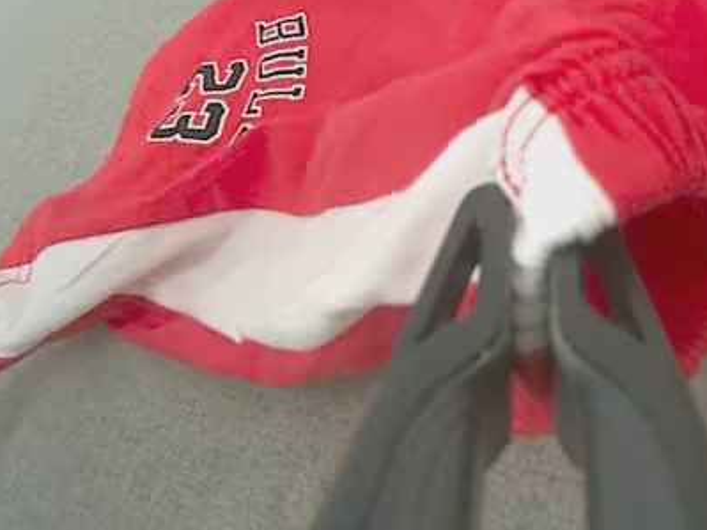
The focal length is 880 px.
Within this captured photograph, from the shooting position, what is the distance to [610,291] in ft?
0.27

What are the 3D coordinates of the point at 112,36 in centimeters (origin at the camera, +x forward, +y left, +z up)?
(42.9, 11.1, 10.7)

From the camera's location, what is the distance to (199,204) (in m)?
0.26

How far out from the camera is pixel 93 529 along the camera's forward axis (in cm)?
26.5

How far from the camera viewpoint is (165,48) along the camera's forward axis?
0.34 metres

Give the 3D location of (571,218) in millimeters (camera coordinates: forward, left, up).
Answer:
(85, -21, 4)

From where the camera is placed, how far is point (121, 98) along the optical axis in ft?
1.24

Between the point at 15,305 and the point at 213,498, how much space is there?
0.301 feet

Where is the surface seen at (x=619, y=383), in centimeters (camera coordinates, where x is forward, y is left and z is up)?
(7.1, -2.2, -1.0)

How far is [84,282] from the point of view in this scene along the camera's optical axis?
0.900ft

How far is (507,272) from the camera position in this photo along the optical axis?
8.6 cm

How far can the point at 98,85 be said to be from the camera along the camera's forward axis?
402mm

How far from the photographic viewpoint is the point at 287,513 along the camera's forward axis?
21.8 cm

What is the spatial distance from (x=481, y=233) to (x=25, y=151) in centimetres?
35.9

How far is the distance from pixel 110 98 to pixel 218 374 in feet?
0.58
